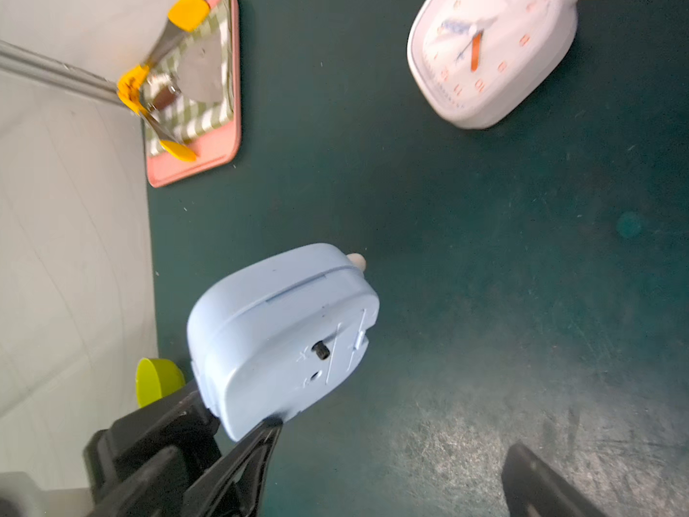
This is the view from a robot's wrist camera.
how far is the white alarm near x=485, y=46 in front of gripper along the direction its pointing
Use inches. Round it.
8 inches
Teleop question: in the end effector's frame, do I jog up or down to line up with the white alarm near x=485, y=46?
up
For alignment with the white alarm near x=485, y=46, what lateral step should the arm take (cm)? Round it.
right by 10 centimeters
